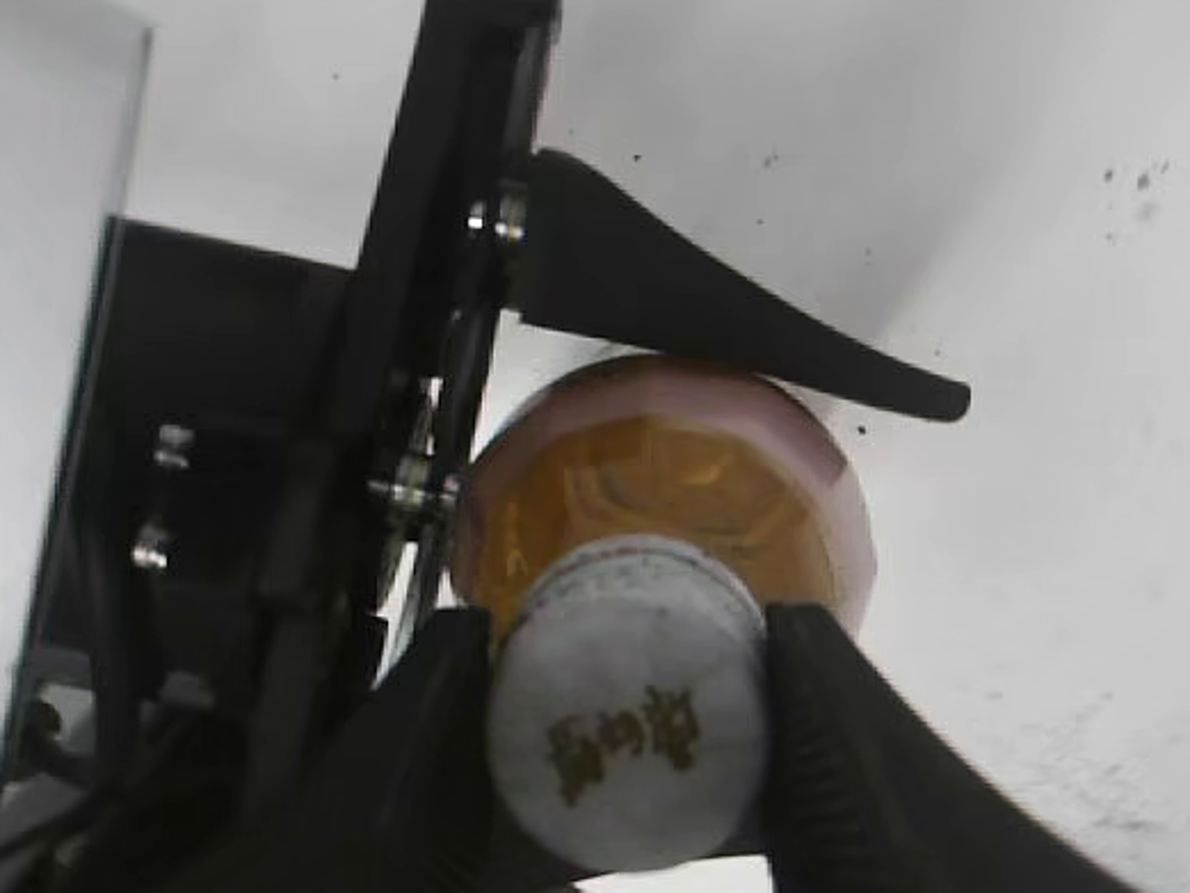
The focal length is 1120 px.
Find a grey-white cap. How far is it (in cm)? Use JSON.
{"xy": [629, 725], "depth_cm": 10.6}
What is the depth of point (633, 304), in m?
0.15
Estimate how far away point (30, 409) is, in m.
0.08
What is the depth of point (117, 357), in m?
0.14
